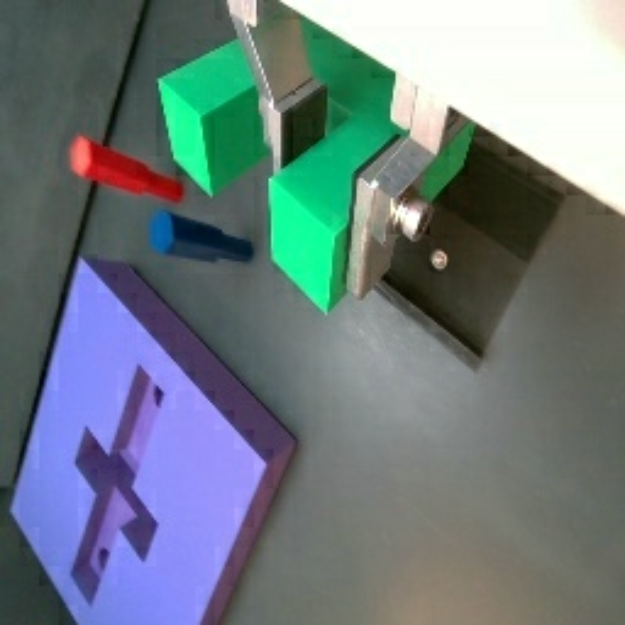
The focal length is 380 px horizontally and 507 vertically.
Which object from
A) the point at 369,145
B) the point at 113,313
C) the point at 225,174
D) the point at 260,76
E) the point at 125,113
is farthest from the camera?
the point at 125,113

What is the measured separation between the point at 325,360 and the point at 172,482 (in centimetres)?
14.5

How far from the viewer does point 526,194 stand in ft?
0.721

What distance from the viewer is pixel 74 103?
1.257 feet

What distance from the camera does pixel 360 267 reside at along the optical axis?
0.433ft

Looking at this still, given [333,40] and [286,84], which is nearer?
[286,84]

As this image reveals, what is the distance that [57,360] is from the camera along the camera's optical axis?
0.366m

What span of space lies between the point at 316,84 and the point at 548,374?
20.7 cm

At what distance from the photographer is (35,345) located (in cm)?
44.3

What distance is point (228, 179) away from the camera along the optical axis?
7.18 inches

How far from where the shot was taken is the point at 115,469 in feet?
1.229

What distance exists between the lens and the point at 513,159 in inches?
8.91

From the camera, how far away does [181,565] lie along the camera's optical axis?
30.5 centimetres

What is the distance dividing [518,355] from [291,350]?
0.168 m

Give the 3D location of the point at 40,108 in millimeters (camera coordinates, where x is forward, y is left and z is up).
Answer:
(375, 262, 154)

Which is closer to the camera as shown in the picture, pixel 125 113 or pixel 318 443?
pixel 318 443

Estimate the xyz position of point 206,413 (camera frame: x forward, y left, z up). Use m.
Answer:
(0.293, 0.076, -0.057)

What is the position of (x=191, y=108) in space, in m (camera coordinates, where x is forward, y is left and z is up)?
(0.160, 0.048, 0.065)

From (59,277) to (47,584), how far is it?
10.35 inches

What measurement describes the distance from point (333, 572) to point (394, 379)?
0.131m

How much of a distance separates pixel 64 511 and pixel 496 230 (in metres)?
0.418

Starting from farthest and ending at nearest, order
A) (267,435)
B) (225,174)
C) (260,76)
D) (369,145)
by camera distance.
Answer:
1. (267,435)
2. (225,174)
3. (369,145)
4. (260,76)

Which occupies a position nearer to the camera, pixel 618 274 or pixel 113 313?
pixel 618 274
